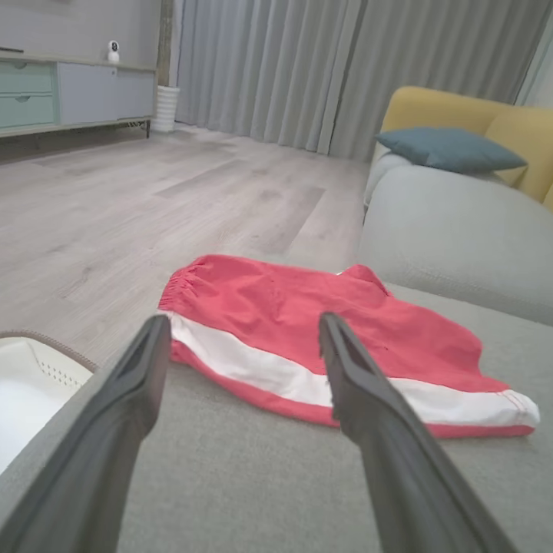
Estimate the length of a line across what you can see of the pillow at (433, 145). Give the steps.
True span ≈ 63.3 cm
Endpoints: (379, 134), (525, 164)
Span in the image = √((525 - 379)² + (164 - 134)²) = 149 px
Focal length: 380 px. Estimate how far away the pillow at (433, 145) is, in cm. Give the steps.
Depth = focal length · true span / span in the image = 380 · 63.3 / 149 = 161.4 cm
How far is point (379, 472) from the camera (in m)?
0.068
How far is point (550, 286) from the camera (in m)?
0.616
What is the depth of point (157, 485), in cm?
21.9
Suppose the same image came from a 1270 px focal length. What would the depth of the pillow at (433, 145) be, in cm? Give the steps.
Depth = focal length · true span / span in the image = 1270 · 63.3 / 149 = 539.5 cm
